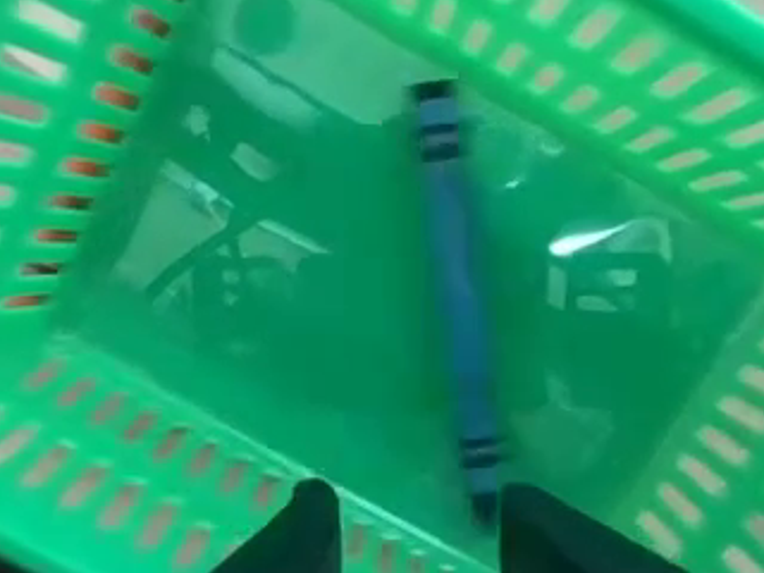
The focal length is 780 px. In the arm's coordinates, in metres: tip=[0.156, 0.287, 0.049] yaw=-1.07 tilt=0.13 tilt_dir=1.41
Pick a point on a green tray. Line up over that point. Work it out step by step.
Green tray: at (416, 309)
Where the gripper would land: (436, 392)
Error right in the image: about -0.005 m
Error up in the image: about 0.019 m
Image right, in the arm's axes = (cos(yaw), sin(yaw)) = (cos(-1.07), sin(-1.07)) = (0.480, -0.877)
Image up, in the arm's axes = (-sin(yaw), cos(yaw)) = (0.877, 0.480)
Move = error right * image right + error up * image up = -0.005 * (0.480, -0.877) + 0.019 * (0.877, 0.480) = (0.014, 0.014) m
New position = tip + move = (0.156, 0.287) + (0.014, 0.014) = (0.170, 0.301) m
Length of the move = sqrt(0.014^2 + 0.014^2) = 0.01980 m
Already lined up (within 0.02 m)? 0.01980 < 0.02, so yes
